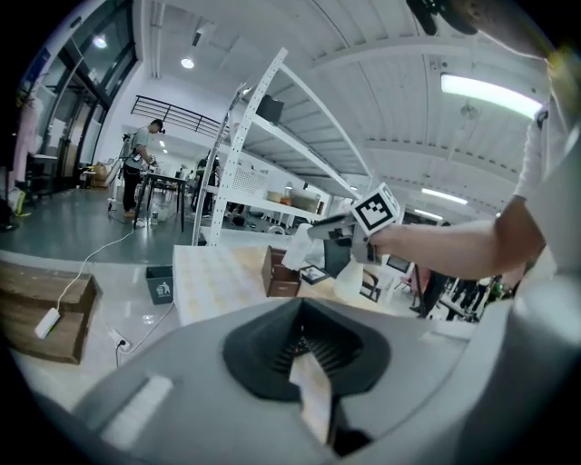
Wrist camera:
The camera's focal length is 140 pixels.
Prompt: Need to know the nearer one: the box at (280,276) or the remote at (297,247). Tell me briefly.
Response: Going with the remote.

Prompt: What distance separates the spot at pixel (211,115) from the camera? Tell me briefly.
Response: Looks like 3536mm.

Prompt: please estimate depth for the spot at pixel (272,145)
Tell me briefly.
Response: I'd estimate 911mm.

Prompt: Let me know the depth of the spot at pixel (418,228). Tell me briefly.
Response: It's 204mm away.

Prompt: Between the spot at pixel (385,244) and the spot at pixel (336,137), what's closest to the camera? Tell me briefly.
Response: The spot at pixel (385,244), I think.

Prompt: Which is farther out, the spot at pixel (299,109) or the spot at pixel (374,147)? Tell me briefly.
Response: That's the spot at pixel (374,147).

